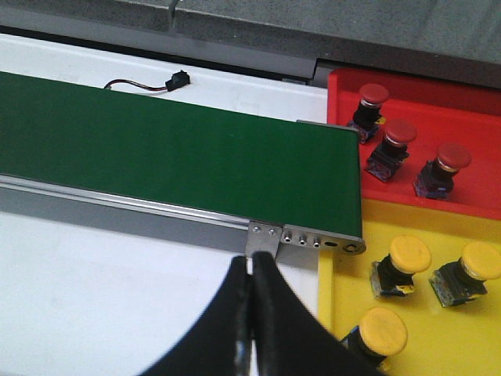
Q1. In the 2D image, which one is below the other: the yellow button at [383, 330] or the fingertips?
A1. The yellow button at [383, 330].

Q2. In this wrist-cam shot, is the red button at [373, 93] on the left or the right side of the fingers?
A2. Right.

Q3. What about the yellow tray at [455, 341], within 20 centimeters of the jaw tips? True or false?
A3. False.

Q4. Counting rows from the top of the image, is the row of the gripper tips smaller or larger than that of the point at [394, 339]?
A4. Smaller.

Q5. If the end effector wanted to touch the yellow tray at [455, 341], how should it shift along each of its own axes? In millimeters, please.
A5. Right: 199 millimeters, down: 212 millimeters and forward: 205 millimeters.

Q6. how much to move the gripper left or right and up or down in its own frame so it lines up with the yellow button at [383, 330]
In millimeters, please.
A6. Right: 103 millimeters and down: 149 millimeters.

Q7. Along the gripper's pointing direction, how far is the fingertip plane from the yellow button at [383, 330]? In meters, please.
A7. 0.149 meters.

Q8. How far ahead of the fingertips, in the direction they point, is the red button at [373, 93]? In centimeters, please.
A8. 40.7 centimeters.

